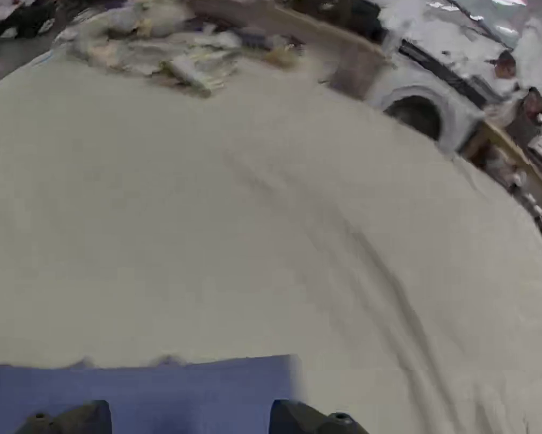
Camera-to-point column 302, row 111 range? Give it in centimetres. Tell me briefly. Roughly 63.0 cm from the viewpoint.
Next: point column 431, row 220 or point column 365, row 108, which is closer to the camera? Tell me briefly. Point column 431, row 220 is closest.
Can you tell how far point column 28, row 301 is from the camera? Give it in centimetres. Tell me briefly. I'd say 17.1 cm.
What distance is point column 24, row 202 from the camera at? Give it in centimetres. Tell me briefly. Depth: 22.6 cm.
the depth at point column 327, row 258? Give it in centimetres. Tell me briefly. Its depth is about 33.6 cm.
How far does the camera sit from point column 339, row 113? Give it in centimetres. Tell me briefly. Estimated at 72.8 cm.
Could you work out the distance between point column 28, row 301 and point column 327, row 258? Give it in centimetres. Tell me briefly. Looks like 29.3 cm.
Can you estimate how far point column 365, row 108 is from point column 24, row 202? Give it in centimetres. Tell me briefly. Estimated: 91.2 cm.
